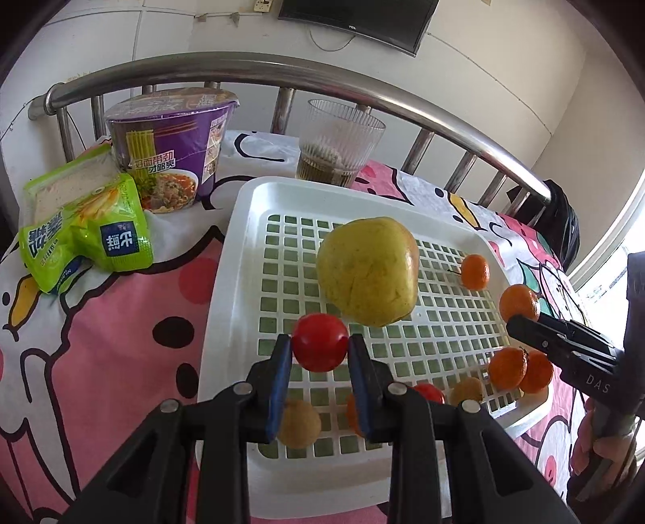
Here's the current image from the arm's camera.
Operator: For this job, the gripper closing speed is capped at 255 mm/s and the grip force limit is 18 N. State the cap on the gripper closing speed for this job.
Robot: The gripper closing speed is capped at 255 mm/s.
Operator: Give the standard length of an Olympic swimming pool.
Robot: An Olympic swimming pool is 50 metres long.
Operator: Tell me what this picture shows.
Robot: A black gripper reaches over a white basket of mixed fruit on a cartoon-print cloth, with a purple noodle cup, a green packet and a ribbed glass nearby.
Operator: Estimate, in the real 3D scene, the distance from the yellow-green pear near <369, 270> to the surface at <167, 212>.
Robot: About 19.3 cm
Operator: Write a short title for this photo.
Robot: Gripper Over a Fruit Basket
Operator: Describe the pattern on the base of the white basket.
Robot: A grid of small rectangular holes
